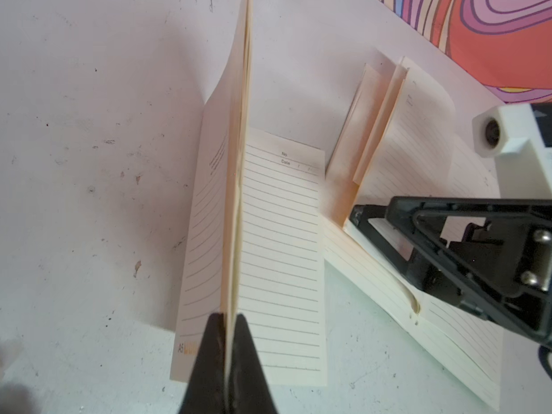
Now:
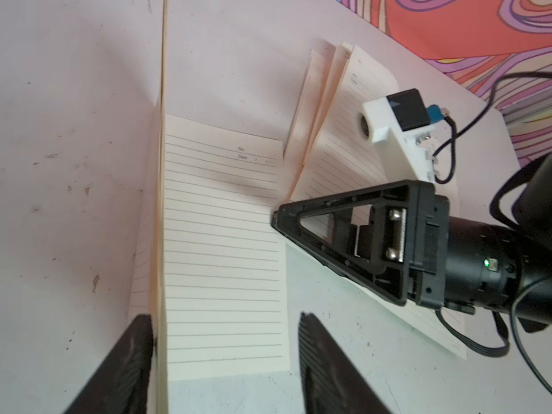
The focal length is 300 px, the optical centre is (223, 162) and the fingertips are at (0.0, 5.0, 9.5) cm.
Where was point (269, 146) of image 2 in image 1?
[312, 155]
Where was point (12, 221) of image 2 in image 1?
[68, 199]
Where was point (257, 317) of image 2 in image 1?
[298, 326]
